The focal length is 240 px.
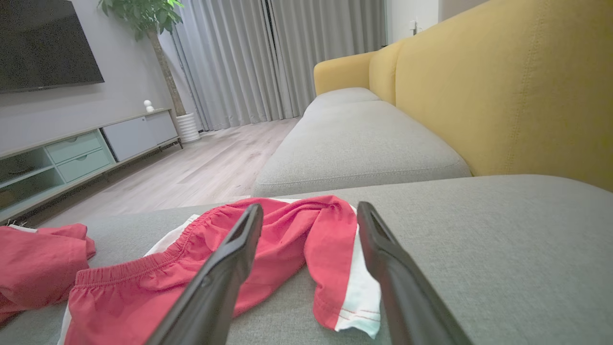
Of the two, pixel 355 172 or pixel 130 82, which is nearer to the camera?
pixel 355 172

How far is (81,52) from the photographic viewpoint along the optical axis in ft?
6.66

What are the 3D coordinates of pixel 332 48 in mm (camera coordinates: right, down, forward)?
(347, -1933, 3161)

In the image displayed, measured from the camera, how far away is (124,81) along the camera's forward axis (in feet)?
8.28

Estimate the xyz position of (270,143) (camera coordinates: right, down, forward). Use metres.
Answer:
(-0.370, -0.494, 2.390)

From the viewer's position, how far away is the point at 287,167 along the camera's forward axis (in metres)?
0.64

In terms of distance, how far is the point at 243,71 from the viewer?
3424mm

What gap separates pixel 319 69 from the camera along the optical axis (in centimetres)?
256.4

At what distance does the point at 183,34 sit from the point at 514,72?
408.9 centimetres

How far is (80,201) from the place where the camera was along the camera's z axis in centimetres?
181.6

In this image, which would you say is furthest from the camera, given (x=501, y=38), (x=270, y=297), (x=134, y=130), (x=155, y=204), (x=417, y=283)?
(x=134, y=130)

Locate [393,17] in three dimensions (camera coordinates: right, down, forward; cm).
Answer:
(93.5, -189.1, 250.0)

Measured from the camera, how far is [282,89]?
346.7 cm

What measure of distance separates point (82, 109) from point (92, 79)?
29.5 cm

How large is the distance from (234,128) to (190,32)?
1.42 m

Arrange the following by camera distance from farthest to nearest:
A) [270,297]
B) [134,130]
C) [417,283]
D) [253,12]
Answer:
[253,12], [134,130], [270,297], [417,283]

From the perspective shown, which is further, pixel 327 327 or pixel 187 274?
pixel 187 274

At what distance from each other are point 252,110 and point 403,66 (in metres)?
2.88

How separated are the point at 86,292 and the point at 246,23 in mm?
3836

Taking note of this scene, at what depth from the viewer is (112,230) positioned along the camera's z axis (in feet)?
1.42

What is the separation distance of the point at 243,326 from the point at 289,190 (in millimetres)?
411

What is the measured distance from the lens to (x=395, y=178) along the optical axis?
547mm
